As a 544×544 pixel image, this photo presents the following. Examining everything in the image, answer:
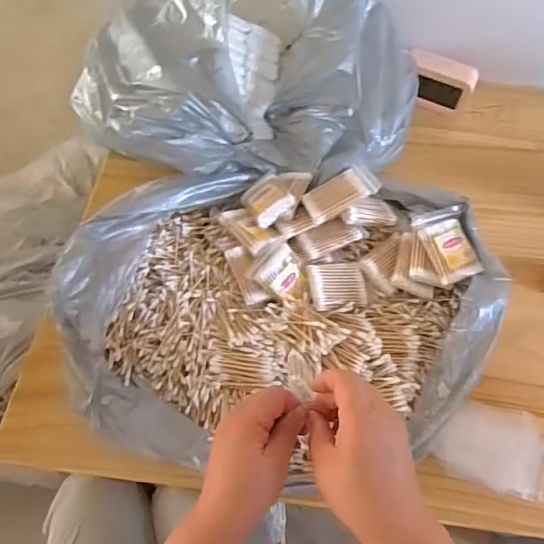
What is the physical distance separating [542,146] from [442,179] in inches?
7.05

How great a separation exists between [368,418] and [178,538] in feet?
0.54

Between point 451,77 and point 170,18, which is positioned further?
point 451,77

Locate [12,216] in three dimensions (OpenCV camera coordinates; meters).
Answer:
(-0.637, -0.136, 1.210)

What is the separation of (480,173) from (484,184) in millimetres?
23

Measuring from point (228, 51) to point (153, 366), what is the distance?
452 mm

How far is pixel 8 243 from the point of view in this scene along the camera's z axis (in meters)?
1.21

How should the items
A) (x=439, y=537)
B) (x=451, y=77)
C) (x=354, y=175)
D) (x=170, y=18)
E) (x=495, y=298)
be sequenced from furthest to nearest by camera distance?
(x=451, y=77) > (x=170, y=18) > (x=354, y=175) > (x=495, y=298) > (x=439, y=537)

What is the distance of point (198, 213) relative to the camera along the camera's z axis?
0.67 m

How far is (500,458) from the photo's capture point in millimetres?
581

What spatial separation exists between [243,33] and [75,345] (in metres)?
0.52

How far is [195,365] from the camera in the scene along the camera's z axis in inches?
22.99

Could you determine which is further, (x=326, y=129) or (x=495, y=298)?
(x=326, y=129)

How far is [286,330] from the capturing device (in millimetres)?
577

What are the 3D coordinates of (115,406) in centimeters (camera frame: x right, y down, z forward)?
(-17.3, 14.9, 54.5)

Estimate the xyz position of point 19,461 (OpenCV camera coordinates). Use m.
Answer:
(-0.313, 0.235, 0.612)

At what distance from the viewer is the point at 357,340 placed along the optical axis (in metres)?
0.57

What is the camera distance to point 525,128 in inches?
35.83

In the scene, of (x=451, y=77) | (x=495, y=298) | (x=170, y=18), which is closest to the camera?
(x=495, y=298)

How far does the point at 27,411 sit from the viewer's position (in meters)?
0.62

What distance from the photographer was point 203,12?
0.70 m

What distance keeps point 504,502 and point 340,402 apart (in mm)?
359

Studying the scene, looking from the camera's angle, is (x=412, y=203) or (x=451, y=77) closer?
(x=412, y=203)
